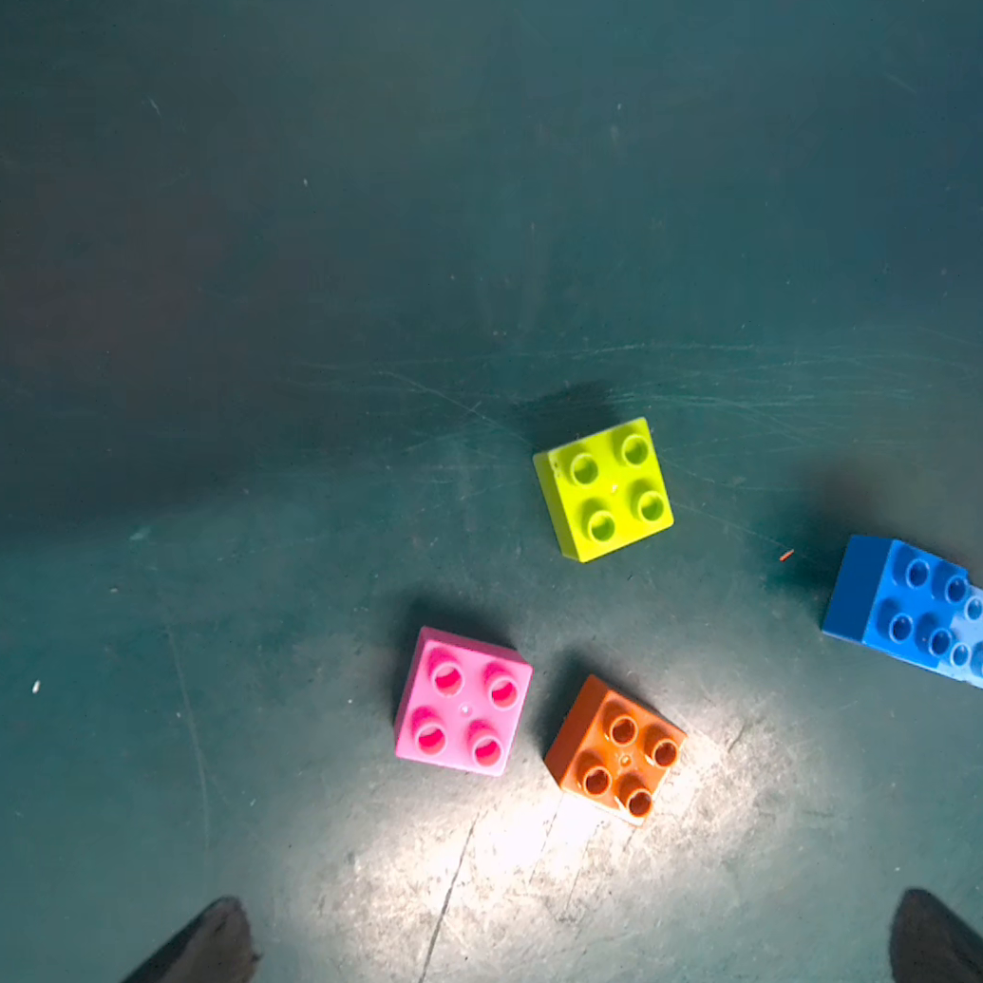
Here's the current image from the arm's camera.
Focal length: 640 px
Operator: Figure out the distance from the fingertips to the lime-green studded plastic brick at 597,477.
A) 10.3 centimeters B) 5.2 centimeters C) 20.5 centimeters
Robot: A) 10.3 centimeters
Operator: Before grasping the lego at 471,678, should you move the gripper right?
A) Yes B) No
Robot: B) No
